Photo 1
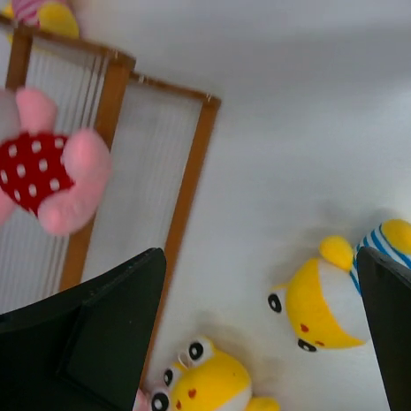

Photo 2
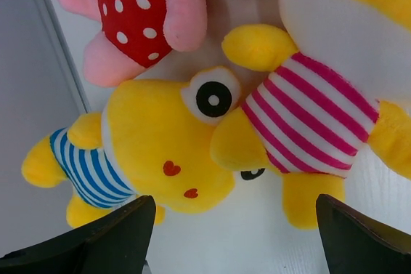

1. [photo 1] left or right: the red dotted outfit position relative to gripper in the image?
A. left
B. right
A
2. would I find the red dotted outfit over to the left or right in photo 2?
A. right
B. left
B
